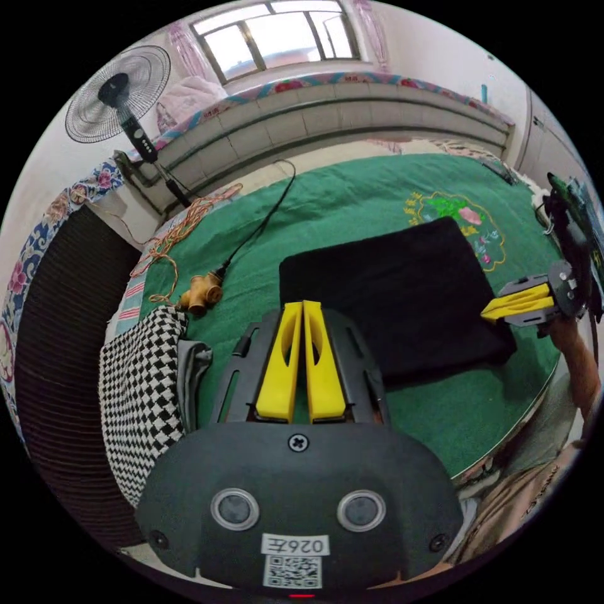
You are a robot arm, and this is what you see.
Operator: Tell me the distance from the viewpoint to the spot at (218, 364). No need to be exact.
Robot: 275 mm
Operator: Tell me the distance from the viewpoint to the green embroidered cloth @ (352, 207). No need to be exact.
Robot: 353 mm
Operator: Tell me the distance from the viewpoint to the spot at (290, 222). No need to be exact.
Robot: 377 mm
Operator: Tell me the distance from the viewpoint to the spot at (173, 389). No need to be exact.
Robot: 208 mm
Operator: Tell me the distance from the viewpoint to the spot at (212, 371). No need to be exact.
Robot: 272 mm
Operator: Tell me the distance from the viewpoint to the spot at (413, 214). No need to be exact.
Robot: 308 mm
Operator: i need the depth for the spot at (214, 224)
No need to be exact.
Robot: 426 mm
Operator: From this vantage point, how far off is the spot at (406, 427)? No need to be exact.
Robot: 175 mm
